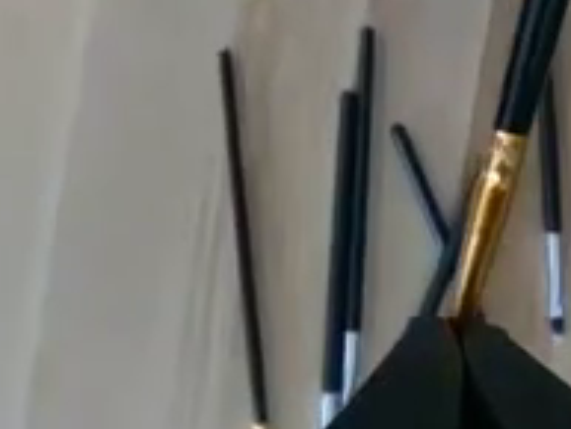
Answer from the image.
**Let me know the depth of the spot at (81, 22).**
Seen from the camera, the spot at (81, 22) lies at a depth of 12.9 inches.

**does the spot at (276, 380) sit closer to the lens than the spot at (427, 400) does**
no

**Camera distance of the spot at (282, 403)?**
Looking through the camera, the spot at (282, 403) is about 13.2 inches away.

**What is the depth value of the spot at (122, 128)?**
Relative to the camera, the spot at (122, 128) sits at a depth of 13.0 inches.

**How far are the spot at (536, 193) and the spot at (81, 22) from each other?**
The spot at (81, 22) lies at a distance from the spot at (536, 193) of about 6.6 inches.

